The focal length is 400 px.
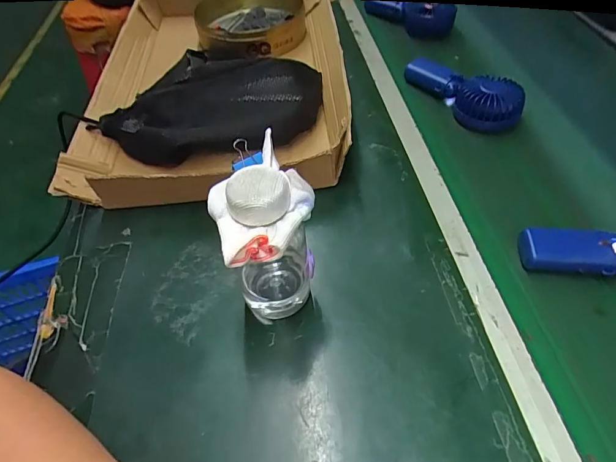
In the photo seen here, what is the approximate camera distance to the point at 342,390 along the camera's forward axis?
330 mm

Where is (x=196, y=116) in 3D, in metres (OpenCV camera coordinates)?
(-0.128, -0.131, 0.458)

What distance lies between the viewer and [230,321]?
1.212 feet

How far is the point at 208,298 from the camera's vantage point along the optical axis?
15.23 inches

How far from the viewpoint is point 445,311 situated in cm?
37.0

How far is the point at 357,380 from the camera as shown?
0.335 meters

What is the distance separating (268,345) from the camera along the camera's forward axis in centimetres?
35.8

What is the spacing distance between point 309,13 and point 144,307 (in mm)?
658

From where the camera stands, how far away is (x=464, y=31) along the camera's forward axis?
72.4 centimetres

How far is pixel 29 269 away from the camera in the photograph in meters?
0.767

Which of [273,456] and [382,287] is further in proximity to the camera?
[382,287]

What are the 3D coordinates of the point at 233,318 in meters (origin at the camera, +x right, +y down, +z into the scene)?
(-0.069, 0.081, 0.371)

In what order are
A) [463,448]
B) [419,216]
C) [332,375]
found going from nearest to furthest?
[463,448], [332,375], [419,216]

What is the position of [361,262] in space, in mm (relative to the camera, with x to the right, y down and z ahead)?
(55, 33, 415)

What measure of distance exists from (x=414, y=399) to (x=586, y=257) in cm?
22.3

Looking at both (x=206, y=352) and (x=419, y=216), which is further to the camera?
(x=419, y=216)

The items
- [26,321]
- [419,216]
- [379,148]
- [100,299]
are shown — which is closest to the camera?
[100,299]

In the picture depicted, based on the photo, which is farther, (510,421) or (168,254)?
(168,254)

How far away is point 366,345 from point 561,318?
18.9 cm

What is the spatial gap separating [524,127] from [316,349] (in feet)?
1.392

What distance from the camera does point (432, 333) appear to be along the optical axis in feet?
1.175

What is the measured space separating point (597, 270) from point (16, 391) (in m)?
0.508

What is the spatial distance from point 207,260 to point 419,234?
225mm
